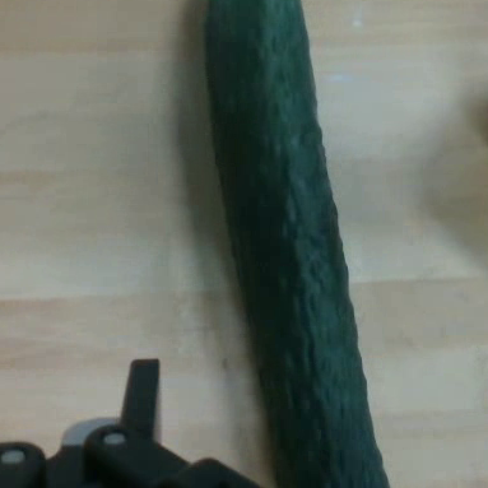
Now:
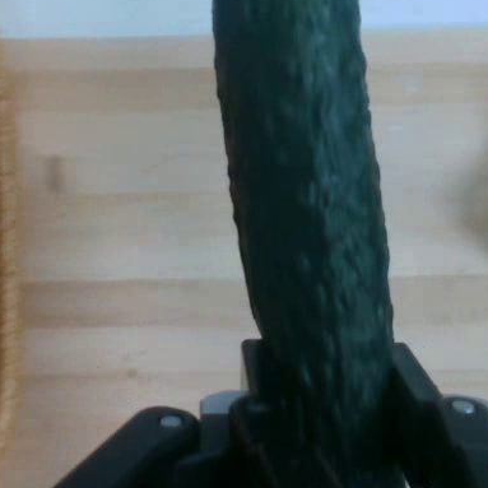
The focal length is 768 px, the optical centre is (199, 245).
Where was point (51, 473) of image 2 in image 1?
out of view
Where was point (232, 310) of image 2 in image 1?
[111, 341]
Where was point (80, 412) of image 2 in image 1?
out of view
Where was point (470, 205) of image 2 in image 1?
[437, 183]
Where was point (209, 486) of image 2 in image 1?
moved
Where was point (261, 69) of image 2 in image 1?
moved
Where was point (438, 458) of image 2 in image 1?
on the gripper
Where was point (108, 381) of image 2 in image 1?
out of view
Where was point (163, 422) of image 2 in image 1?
on the gripper
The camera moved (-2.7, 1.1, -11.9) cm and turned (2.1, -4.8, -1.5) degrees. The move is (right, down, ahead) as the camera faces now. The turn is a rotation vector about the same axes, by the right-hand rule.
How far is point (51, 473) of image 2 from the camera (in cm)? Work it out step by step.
Same point in image 1: out of view, so can't triangulate
Depth ≈ 38.0 cm
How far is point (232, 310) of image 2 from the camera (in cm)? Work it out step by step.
Same point in image 1: (111, 341)
Lens distortion: small
Without the rotation = (111, 341) rotated by (-2.1, 4.8, 1.5) degrees = (173, 368)
Disparity in x = 173 - 232 = -59 px
Pixels from centre = 173 - 199 = -26 px
Depth = (focal length * move right - pixels from centre * move ahead) / disparity = (768 * (-2.7) - (-26) * (-11.9)) / (-59) = (-2073.6 - 309.4) / (-59) = -2383 / (-59) = 40.4 cm
